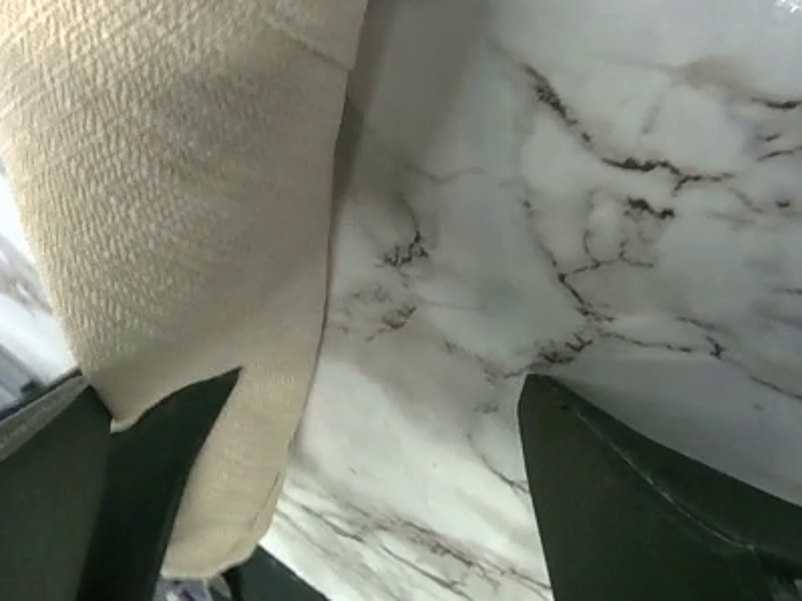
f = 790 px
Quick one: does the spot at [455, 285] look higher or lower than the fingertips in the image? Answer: higher
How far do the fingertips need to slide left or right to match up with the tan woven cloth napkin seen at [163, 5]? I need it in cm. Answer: 1.5 to the left
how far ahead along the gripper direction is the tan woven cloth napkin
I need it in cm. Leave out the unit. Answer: 0.5
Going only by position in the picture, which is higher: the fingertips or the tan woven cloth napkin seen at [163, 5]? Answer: the tan woven cloth napkin seen at [163, 5]
